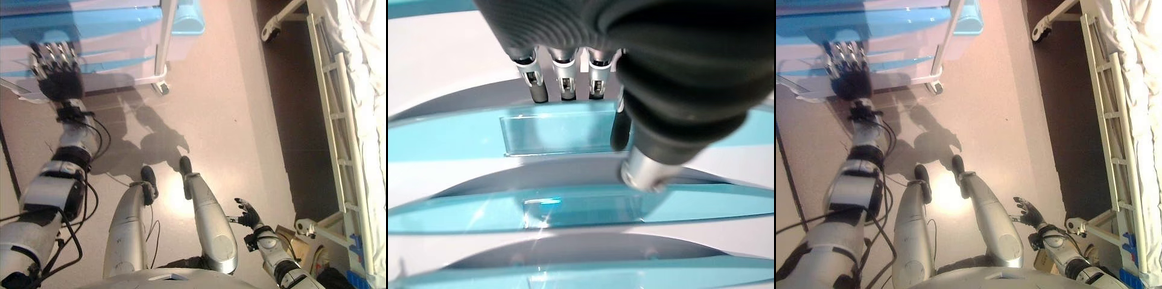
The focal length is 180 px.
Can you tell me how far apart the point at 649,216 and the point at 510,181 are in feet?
0.387

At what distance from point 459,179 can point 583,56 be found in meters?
0.146

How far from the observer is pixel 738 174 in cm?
15.3

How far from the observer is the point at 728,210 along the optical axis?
14.7 centimetres

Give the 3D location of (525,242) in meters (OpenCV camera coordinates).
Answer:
(-0.043, 0.070, 0.154)

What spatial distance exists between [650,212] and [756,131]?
0.106 metres

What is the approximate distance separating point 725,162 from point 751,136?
0.091 feet

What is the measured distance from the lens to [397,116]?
16.1cm

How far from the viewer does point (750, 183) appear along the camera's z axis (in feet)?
0.500

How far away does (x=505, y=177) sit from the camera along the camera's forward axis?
15.4 cm

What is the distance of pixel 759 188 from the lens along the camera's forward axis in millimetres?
149

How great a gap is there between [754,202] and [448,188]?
0.249 metres

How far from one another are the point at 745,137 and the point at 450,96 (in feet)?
0.809

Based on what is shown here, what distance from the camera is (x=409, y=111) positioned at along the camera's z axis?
16.1cm

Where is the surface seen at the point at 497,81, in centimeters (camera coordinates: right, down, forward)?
(-6.8, -6.6, 15.8)

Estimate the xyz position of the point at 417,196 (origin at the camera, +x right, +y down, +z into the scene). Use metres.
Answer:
(-0.138, 0.032, 0.160)

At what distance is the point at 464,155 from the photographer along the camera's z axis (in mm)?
154

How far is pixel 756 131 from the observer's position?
14.7cm
